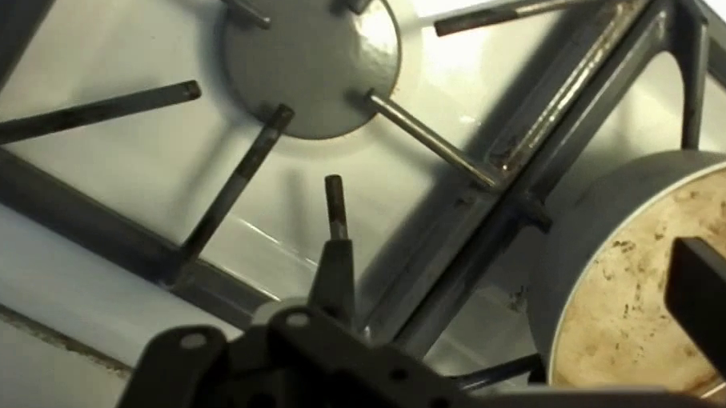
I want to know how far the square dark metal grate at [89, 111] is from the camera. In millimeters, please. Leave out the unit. 236
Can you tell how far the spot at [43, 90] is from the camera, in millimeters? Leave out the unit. 266
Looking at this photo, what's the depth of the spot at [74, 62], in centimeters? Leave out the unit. 26.5
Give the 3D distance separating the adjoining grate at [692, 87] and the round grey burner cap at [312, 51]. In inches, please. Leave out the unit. 6.9
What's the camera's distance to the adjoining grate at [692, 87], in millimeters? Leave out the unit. 260
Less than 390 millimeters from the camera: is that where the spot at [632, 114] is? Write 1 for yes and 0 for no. 1
